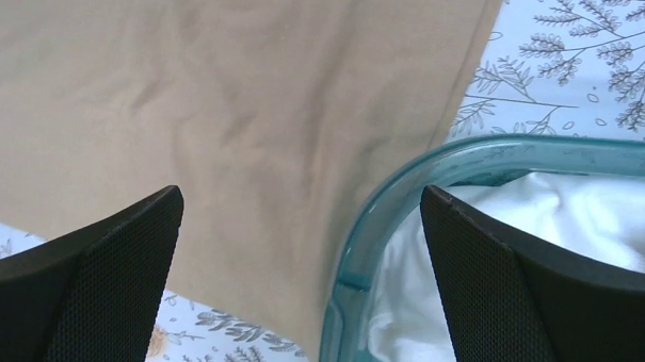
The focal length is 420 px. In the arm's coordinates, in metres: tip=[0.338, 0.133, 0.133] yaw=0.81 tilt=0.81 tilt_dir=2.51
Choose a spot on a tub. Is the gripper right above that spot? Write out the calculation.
Tub: at (560, 213)
Spot straight below the gripper: (328, 158)
Error right in the picture ~ 0.123 m
Error up in the picture ~ -0.021 m
Picture right, in the arm's axes = (cos(yaw), sin(yaw)) = (cos(0.81), sin(0.81)) = (0.689, 0.724)
Picture up, in the arm's axes = (-sin(yaw), cos(yaw)) = (-0.724, 0.689)
Move = error right * picture right + error up * picture up = 0.123 * (0.689, 0.724) + (-0.021) * (-0.724, 0.689) = (0.100, 0.075) m
Target = tip + move = (0.338, 0.133) + (0.100, 0.075) = (0.438, 0.208) m
Distance to move = sqrt(0.100**2 + 0.075**2) = 0.125 m
Lined up (within 0.02 m)? 0.125 >= 0.02, so no
